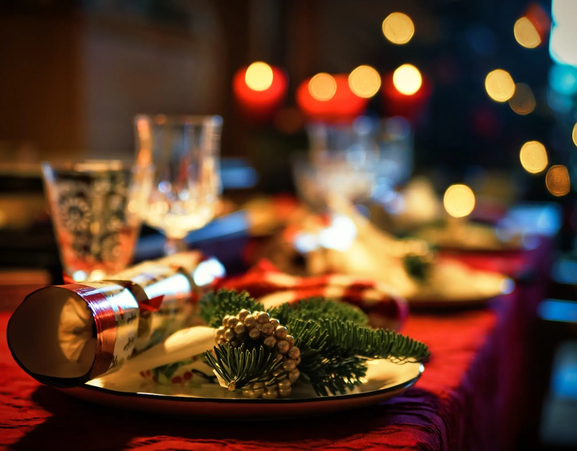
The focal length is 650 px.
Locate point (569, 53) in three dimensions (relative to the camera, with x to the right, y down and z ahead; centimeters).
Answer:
(171, -104, 394)

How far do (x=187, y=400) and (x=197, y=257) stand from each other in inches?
7.9

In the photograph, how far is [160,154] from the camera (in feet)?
2.88

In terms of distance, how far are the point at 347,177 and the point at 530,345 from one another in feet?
2.21

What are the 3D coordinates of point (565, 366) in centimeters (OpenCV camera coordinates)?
(125, 63, 292)

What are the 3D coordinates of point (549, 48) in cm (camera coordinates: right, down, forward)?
(170, -116, 424)

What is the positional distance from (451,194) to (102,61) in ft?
10.4

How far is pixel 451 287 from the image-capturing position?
0.96 meters

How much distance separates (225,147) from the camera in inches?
251

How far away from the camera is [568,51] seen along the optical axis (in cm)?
393

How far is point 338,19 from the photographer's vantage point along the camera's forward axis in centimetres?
607

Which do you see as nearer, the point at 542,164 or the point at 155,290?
the point at 155,290

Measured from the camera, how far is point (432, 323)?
2.74 feet

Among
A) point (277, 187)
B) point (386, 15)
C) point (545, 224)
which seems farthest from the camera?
point (386, 15)

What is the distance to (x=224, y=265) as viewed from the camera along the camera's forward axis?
1.15m

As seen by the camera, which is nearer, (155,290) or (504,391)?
(155,290)

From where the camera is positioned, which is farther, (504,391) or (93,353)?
(504,391)

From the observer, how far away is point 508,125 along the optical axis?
480 centimetres

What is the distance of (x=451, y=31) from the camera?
13.3ft

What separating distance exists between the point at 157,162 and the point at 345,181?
0.80 m

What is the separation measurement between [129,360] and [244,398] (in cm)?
11

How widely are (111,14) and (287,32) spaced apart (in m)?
2.19

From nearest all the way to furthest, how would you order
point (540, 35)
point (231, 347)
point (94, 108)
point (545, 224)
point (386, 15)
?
point (231, 347) < point (545, 224) < point (540, 35) < point (94, 108) < point (386, 15)
